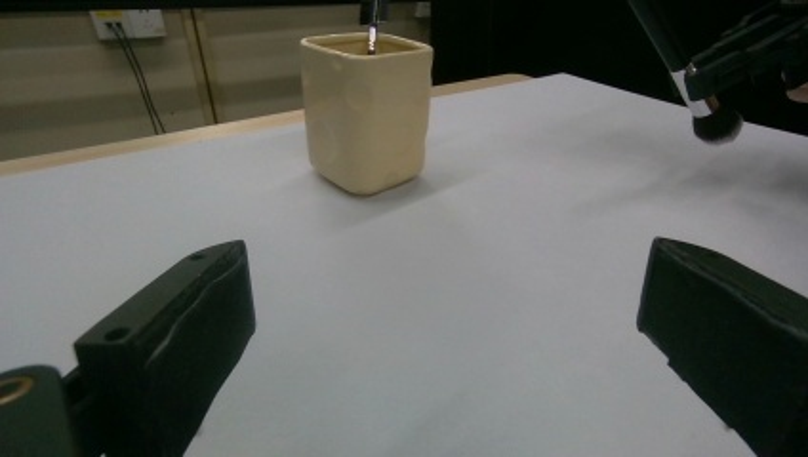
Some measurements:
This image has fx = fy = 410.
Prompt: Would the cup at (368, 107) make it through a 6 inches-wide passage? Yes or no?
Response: yes

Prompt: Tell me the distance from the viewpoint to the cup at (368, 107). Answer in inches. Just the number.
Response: 11.3

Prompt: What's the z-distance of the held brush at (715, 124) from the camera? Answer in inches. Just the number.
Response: 13.6

